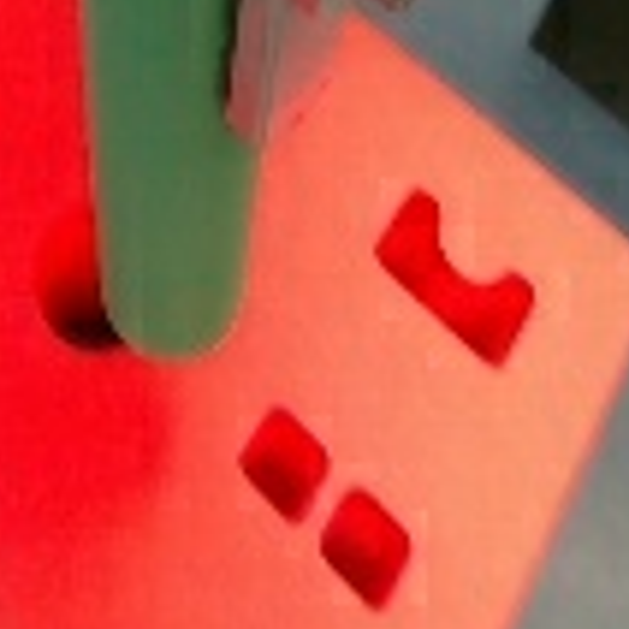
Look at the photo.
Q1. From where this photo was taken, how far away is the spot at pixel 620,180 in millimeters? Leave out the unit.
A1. 372

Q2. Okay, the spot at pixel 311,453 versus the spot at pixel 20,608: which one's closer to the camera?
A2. spot at pixel 20,608

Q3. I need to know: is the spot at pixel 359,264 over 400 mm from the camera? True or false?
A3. False

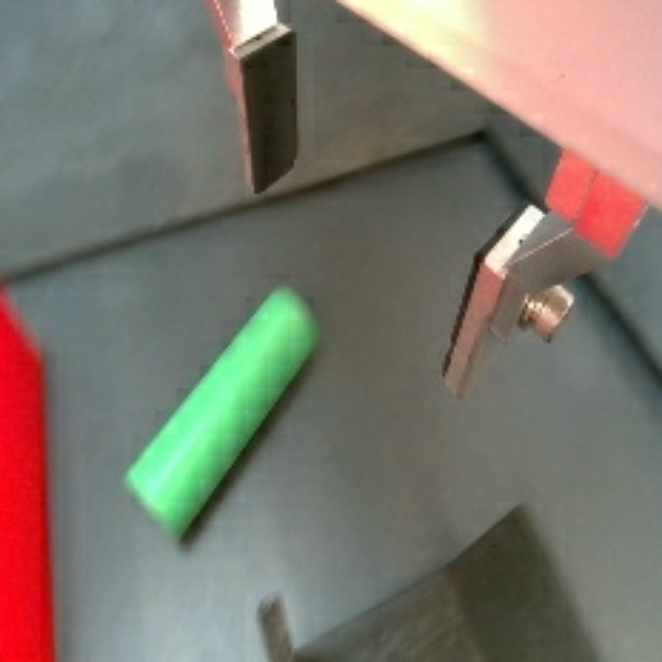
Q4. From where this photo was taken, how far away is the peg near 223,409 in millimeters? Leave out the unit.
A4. 205

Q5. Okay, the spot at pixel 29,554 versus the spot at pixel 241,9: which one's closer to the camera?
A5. spot at pixel 241,9

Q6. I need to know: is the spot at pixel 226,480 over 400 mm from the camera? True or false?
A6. False

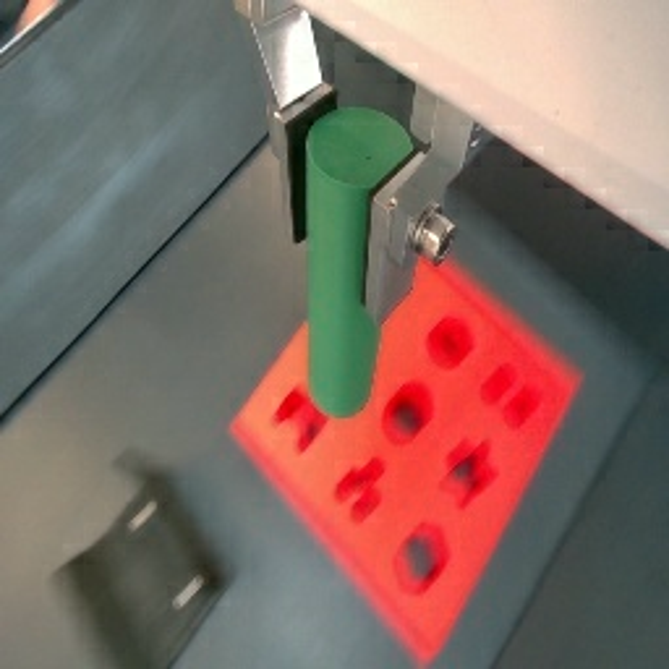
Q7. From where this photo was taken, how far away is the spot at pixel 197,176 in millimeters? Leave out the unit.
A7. 519

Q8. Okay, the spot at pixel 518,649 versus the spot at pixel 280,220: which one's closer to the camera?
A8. spot at pixel 518,649

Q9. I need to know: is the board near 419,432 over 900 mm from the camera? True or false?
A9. False

